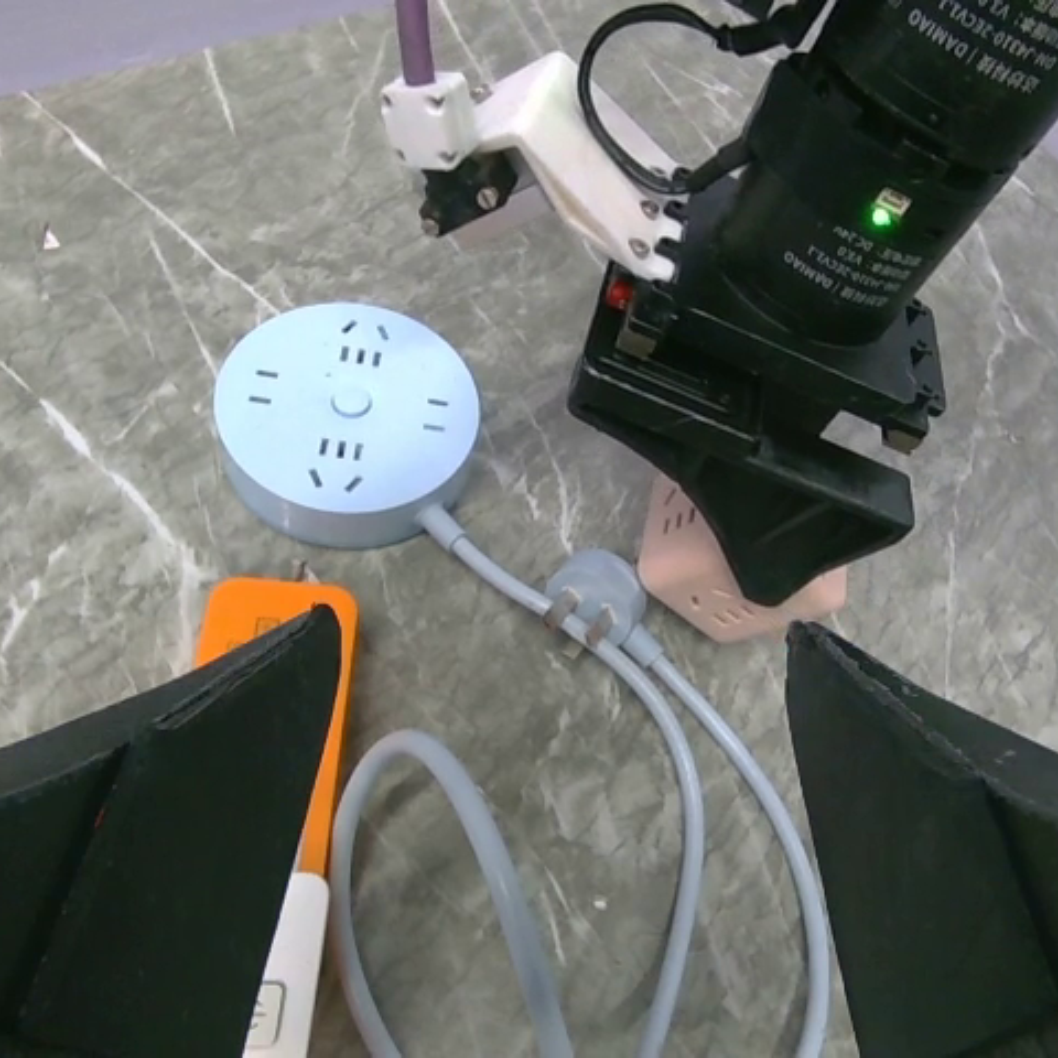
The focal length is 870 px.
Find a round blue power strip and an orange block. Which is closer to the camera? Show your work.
Round blue power strip: pixel (344, 402), depth ≈ 33.3 cm
Orange block: pixel (247, 607), depth ≈ 28.6 cm
Comparison: 28.6 < 33.3
Answer: orange block
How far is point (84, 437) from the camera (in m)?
0.332
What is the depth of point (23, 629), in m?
0.294
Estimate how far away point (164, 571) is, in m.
0.315
